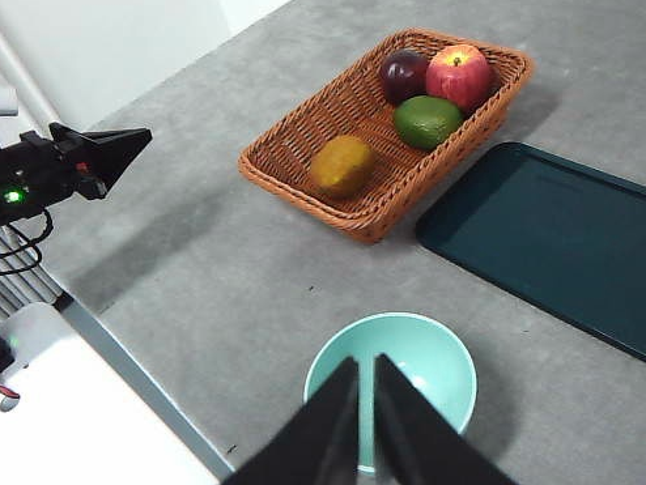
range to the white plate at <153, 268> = No white plate in this image
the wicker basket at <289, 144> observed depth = 64.1 cm
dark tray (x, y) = <594, 247>
